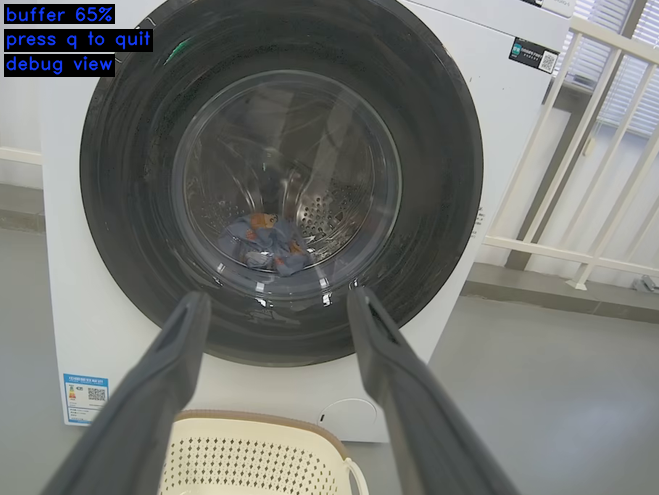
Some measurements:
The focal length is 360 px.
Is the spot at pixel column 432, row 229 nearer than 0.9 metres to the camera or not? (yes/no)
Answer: yes
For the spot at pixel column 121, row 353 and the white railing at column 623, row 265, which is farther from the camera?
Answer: white railing at column 623, row 265
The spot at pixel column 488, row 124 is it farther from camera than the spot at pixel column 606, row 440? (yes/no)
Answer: no
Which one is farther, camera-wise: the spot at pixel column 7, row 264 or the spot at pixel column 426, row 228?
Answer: spot at pixel column 7, row 264
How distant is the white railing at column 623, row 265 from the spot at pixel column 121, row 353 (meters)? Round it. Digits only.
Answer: 1.59
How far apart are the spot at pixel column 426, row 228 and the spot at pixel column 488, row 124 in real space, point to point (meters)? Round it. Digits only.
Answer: 0.15
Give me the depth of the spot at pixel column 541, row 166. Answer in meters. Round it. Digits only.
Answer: 1.23
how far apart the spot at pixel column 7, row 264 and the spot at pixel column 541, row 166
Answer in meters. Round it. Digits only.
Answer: 1.62
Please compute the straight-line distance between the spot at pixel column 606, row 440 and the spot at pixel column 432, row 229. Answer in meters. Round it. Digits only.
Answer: 0.80
